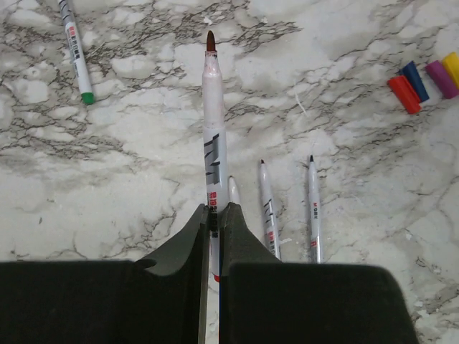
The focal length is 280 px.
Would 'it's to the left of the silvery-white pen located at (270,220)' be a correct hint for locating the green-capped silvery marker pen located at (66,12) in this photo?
yes
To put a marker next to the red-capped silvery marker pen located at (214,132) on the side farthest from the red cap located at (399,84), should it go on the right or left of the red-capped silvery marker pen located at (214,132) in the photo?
left
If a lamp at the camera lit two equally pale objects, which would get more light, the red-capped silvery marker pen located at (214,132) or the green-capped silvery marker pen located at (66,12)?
the red-capped silvery marker pen
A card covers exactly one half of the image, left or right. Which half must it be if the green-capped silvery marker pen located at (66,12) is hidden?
left
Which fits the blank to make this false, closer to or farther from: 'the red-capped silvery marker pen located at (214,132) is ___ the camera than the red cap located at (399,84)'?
farther from
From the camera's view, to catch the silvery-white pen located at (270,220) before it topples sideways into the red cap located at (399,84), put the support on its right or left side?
right
